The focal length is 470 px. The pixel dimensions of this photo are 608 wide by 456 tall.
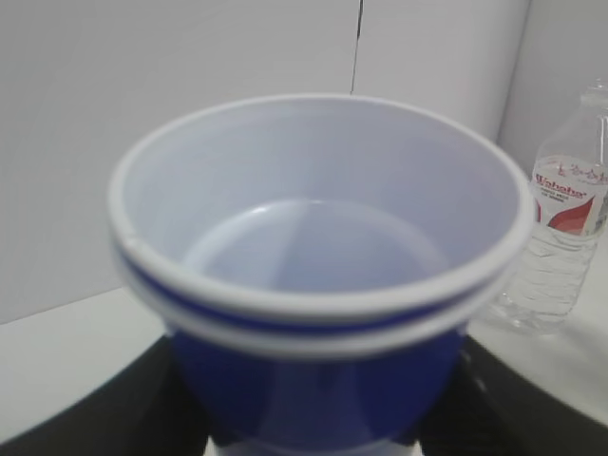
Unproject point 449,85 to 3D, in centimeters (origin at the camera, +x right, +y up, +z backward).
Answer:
(21.0, 18.4, -67.9)

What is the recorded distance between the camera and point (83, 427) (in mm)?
66

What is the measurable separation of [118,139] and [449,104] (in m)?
0.489

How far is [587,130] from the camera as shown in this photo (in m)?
0.343

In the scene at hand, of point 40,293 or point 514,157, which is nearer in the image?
point 40,293

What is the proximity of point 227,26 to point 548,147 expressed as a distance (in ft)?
0.953

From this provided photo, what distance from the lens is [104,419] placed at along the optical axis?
6.8 centimetres

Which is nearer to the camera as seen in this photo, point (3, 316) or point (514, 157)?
point (3, 316)

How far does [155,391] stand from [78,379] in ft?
1.087

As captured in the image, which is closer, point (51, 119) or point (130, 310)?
point (51, 119)

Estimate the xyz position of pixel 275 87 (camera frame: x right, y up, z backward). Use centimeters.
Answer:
(-2.9, 12.9, -48.2)

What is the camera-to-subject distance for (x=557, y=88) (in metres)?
0.739

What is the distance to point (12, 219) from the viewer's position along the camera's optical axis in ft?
1.235

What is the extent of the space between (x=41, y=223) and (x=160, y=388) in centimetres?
37.1

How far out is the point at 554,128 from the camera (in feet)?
2.491

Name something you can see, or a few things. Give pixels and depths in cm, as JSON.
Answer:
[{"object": "bottle", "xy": [560, 238], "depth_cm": 37.4}]

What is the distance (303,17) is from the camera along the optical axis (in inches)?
18.59

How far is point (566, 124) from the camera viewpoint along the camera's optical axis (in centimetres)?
35.8
